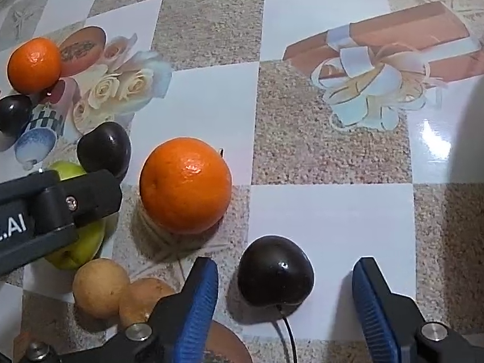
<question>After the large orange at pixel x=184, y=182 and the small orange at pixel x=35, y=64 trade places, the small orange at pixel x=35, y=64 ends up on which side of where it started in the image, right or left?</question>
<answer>right</answer>
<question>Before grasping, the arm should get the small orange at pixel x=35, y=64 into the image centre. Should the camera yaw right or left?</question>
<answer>left</answer>
